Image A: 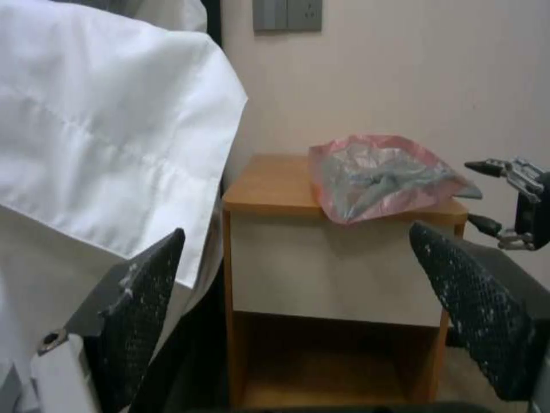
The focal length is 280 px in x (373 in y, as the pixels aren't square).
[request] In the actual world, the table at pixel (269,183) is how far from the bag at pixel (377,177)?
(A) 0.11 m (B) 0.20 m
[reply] B
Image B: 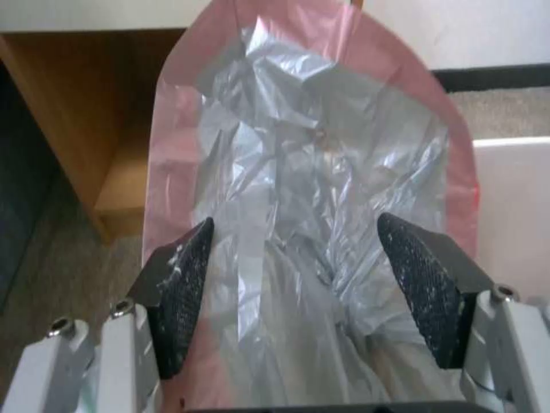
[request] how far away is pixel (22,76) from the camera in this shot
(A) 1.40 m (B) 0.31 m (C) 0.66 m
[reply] B
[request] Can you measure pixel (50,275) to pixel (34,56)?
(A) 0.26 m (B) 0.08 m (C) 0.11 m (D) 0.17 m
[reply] A
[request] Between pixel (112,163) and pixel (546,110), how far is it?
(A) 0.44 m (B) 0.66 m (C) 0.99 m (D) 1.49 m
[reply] C
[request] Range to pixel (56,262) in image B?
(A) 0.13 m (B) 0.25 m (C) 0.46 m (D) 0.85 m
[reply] C
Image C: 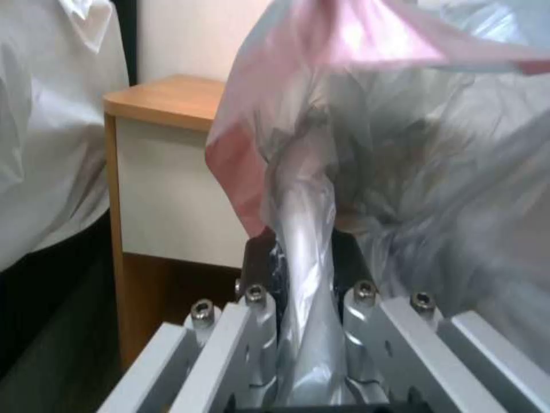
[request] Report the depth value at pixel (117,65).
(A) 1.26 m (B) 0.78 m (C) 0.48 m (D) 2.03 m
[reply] C
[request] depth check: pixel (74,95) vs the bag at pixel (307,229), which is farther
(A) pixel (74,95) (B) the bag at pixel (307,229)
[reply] A
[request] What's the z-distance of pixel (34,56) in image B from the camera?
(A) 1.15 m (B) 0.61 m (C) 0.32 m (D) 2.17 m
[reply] C
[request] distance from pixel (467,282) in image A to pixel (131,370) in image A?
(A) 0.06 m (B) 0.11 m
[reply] B
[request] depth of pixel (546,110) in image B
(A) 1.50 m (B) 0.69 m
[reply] B
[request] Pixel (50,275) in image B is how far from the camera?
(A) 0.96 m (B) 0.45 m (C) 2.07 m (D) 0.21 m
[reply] B
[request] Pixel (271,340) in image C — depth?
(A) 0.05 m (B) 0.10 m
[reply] B
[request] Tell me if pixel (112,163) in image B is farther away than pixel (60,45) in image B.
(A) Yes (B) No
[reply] A
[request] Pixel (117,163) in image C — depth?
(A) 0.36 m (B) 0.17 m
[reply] A
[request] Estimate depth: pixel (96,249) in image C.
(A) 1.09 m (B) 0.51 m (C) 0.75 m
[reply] B
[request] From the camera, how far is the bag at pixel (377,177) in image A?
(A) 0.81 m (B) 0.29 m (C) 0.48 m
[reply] C
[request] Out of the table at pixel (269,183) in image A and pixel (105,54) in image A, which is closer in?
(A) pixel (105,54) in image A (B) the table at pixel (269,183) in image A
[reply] A
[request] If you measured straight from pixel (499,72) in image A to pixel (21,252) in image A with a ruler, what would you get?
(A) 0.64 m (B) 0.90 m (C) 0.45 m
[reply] B
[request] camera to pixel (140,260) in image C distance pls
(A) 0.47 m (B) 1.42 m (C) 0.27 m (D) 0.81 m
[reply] A
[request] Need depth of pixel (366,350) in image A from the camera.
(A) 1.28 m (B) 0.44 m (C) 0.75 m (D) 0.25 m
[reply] C
